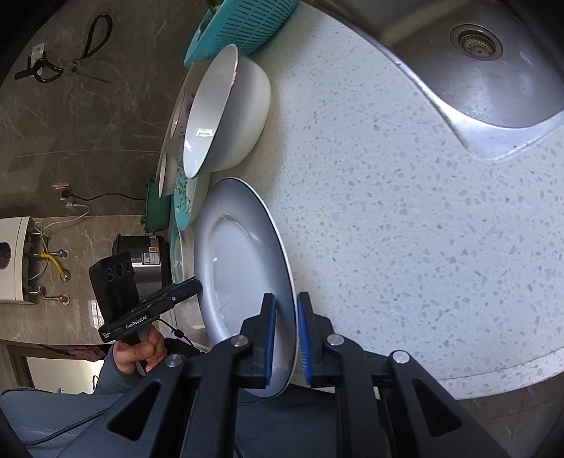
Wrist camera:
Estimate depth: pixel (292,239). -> 17.2 centimeters.
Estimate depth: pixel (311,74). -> 14.9 centimeters.
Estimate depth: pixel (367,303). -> 11.9 centimeters.
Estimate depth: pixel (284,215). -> 18.0 centimeters.
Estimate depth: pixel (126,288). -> 24.5 centimeters.
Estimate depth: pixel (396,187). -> 10.5 centimeters.
